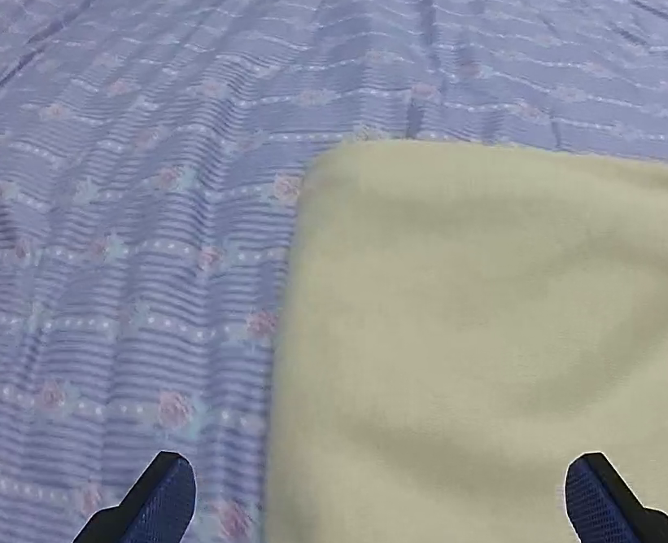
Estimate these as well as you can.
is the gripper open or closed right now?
The gripper is open, with its two fingers wide apart.
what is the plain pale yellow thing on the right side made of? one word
Fabric
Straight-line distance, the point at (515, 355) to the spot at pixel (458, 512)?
about 6.7 centimeters
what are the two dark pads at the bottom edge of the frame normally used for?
They are gripper fingertips, used for grasping and holding objects.
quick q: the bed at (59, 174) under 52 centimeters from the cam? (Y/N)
Y
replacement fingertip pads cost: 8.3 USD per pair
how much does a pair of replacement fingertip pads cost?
8.3 USD per pair
